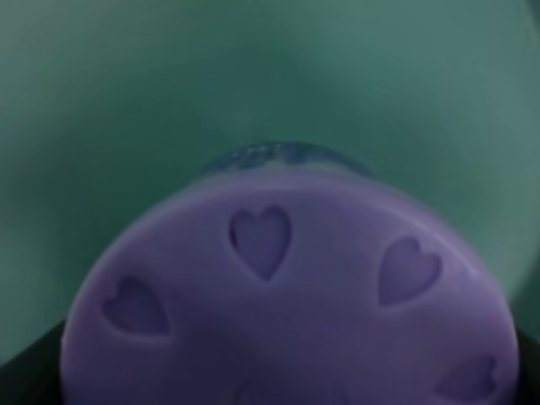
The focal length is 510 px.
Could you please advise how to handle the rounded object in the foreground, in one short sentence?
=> Grip it gently and evenly by its opposite sides.
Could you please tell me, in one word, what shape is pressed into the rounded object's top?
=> Heart
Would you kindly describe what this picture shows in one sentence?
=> A rounded purple object, possibly a jar lid, with heart-shaped indentations on top is seen very close up against a green surface, with dark parts at the lower left and right edges.
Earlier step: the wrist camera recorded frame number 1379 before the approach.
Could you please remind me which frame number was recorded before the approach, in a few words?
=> Frame number 1379
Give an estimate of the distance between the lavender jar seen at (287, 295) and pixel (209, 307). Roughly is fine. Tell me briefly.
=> The lavender jar seen at (287, 295) and pixel (209, 307) are 1 cm apart.
